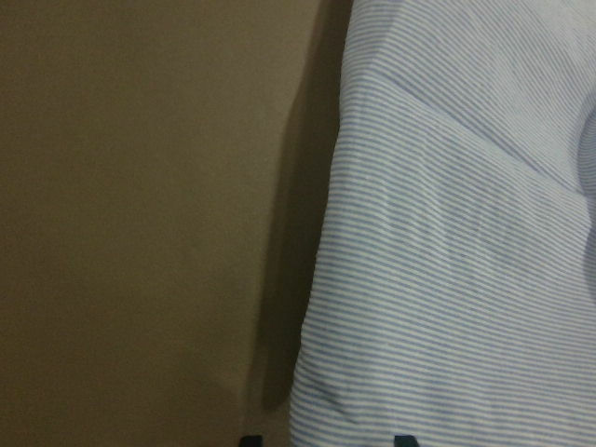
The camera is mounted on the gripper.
- Does the gap between the lens and the surface at 406,217 exceed 4 in? Reply YES or NO.
= YES
- Does the gap between the lens and the surface at 161,41 exceed 4.1 in? Reply YES or NO.
= YES
- Does the gap between the lens and the surface at 378,93 exceed 10 in? Reply YES or NO.
= NO
- Does the gap between the lens and the surface at 467,166 exceed 13 in? Reply YES or NO.
= NO
- Does the gap between the lens and the surface at 260,195 exceed 5 in? Reply YES or NO.
= YES
- Does the gap between the lens and the surface at 20,110 exceed 2.3 in? Reply YES or NO.
= YES
